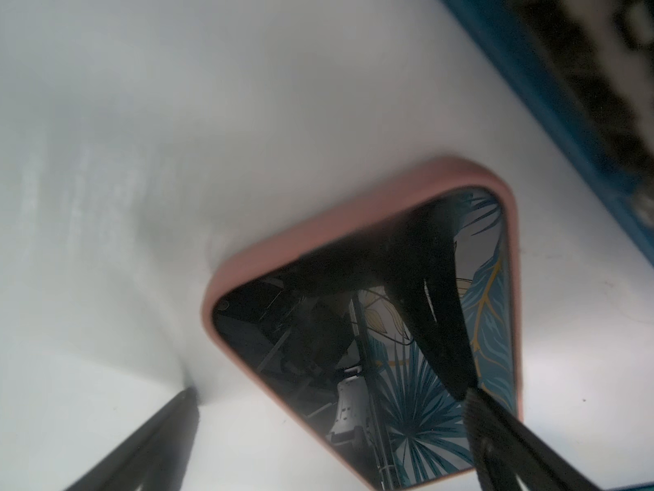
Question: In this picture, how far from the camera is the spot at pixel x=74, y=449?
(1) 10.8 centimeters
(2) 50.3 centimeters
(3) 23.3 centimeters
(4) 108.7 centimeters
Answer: (1)

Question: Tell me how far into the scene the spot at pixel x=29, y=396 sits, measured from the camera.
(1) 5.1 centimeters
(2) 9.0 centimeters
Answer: (2)

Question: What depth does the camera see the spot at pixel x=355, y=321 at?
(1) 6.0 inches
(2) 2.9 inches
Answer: (2)

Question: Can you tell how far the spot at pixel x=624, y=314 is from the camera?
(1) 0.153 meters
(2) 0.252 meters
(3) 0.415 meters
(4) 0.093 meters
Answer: (4)

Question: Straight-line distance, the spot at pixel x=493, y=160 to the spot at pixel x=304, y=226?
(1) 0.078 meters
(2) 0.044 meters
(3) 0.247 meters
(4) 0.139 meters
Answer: (2)

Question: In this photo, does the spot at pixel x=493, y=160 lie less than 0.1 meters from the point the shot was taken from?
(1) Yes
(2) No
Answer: (1)

